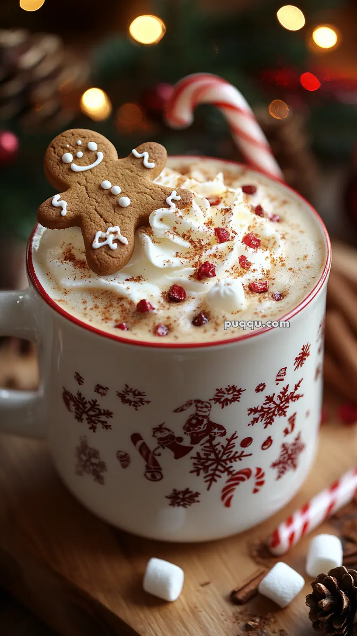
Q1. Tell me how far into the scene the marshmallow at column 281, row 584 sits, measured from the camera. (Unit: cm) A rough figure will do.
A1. 29 centimeters

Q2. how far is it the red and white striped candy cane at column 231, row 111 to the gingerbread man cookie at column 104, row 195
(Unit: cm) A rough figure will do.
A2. 8 centimeters

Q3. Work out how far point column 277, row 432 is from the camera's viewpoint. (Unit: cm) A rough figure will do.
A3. 28 centimeters

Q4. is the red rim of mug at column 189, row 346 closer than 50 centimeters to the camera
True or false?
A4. true

